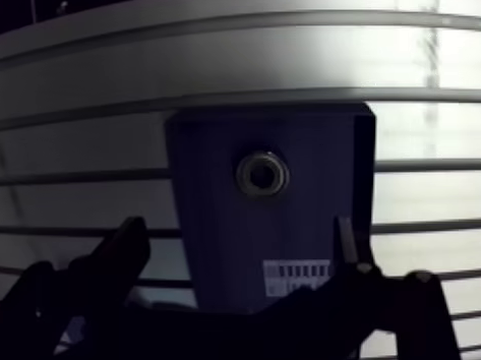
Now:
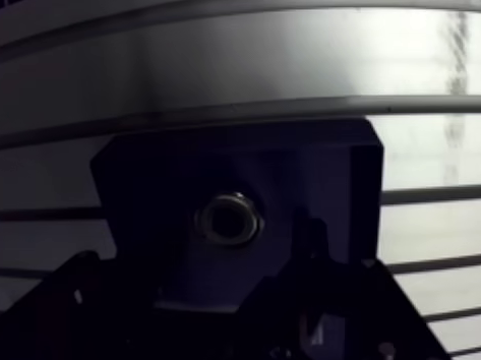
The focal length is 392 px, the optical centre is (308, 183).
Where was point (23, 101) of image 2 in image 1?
[104, 83]
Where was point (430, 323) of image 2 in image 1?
hidden
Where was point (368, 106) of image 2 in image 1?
[366, 95]
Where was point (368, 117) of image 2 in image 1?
[366, 102]
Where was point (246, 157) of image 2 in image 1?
[278, 128]
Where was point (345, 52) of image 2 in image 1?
[350, 56]
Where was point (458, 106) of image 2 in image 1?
[433, 96]
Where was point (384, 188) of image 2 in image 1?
[377, 157]
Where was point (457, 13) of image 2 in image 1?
[430, 29]
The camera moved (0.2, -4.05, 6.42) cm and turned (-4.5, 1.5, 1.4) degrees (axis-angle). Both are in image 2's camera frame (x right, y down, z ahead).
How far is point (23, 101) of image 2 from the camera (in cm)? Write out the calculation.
Match in image 1: (104, 83)
Lens distortion: too large to triangulate
Depth by eye ≈ 16.4 cm
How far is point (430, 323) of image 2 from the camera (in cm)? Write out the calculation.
Match in image 1: hidden, so can't triangulate
Depth by eye ≈ 25.1 cm
